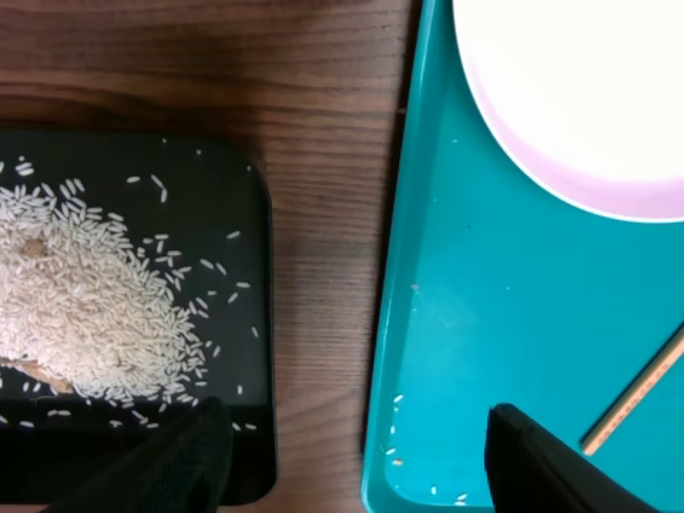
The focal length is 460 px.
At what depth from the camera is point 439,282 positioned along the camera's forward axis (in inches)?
8.80

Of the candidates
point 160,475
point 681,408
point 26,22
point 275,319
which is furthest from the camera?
point 681,408

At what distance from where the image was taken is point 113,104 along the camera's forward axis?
7.50 inches

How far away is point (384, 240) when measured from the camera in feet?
0.712

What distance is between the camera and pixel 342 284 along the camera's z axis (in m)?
0.227

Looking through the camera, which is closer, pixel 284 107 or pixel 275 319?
pixel 284 107

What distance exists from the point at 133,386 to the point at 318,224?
13.5 cm

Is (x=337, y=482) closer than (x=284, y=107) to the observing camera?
No

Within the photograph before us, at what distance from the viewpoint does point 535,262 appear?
0.218 metres

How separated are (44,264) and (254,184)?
4.10 inches

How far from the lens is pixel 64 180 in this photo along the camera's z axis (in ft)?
0.658

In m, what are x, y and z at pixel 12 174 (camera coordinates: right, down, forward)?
(-0.139, -0.035, 0.200)

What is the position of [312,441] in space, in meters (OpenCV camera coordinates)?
(-0.017, 0.109, 0.274)

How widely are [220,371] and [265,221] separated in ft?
0.294

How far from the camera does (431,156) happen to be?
0.641 ft

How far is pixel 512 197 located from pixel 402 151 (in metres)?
0.055

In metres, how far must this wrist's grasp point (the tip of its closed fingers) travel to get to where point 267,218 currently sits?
0.130

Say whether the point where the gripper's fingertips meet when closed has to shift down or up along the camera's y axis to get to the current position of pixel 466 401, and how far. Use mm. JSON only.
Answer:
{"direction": "down", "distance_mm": 47}

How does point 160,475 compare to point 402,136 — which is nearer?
point 160,475

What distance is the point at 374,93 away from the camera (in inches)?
7.41

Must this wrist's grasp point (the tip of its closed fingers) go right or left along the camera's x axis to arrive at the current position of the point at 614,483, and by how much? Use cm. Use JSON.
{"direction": "right", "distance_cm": 3.4}

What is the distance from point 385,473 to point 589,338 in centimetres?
14.3

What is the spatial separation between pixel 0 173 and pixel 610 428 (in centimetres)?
33.4

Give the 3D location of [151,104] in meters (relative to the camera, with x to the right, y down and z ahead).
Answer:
(-0.077, -0.062, 0.190)

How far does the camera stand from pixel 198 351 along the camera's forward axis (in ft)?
0.787

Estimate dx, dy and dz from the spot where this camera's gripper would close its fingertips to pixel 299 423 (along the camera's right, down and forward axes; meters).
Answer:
(-0.027, 0.063, 0.172)

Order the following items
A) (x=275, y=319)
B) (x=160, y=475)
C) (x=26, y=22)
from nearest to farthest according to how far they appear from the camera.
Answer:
(x=160, y=475) → (x=26, y=22) → (x=275, y=319)
